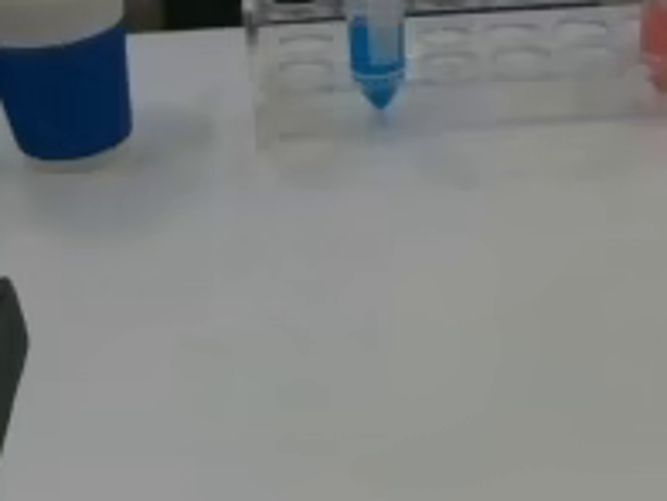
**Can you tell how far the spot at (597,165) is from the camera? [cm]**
52.7 cm

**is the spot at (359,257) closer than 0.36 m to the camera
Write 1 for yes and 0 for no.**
0

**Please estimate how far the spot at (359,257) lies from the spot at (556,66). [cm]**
17.3 cm

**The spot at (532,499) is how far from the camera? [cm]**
34.6 cm

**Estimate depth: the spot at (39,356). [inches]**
16.9 in

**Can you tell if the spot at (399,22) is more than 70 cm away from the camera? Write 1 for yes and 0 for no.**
0

